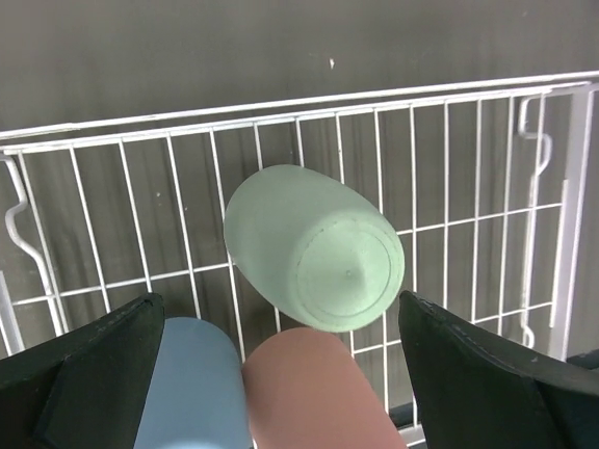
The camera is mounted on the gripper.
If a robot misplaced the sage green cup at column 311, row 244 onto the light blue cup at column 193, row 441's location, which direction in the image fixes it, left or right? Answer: right
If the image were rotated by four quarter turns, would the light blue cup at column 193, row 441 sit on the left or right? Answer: left
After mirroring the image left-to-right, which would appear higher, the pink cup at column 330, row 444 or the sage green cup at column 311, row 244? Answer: the sage green cup
